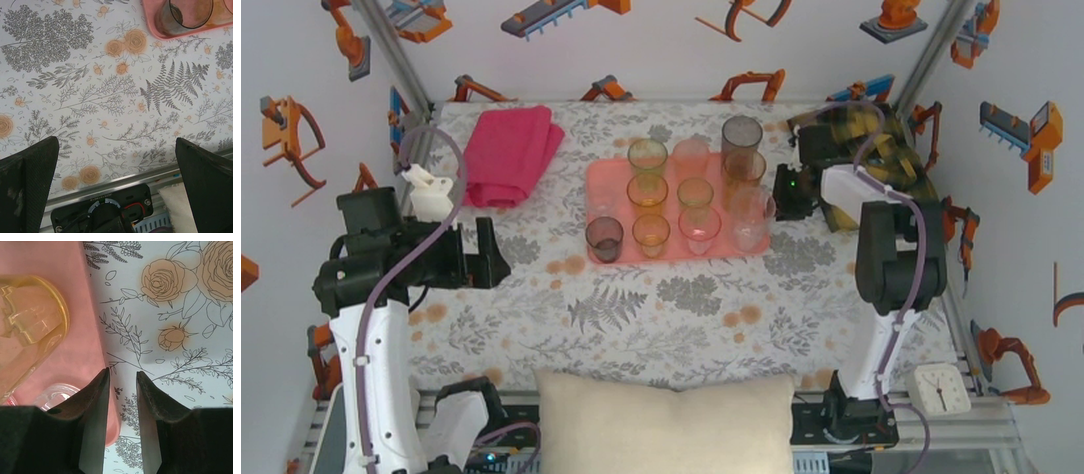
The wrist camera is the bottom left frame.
Is the tray located at (35, 250) right of the gripper or left of it? Left.
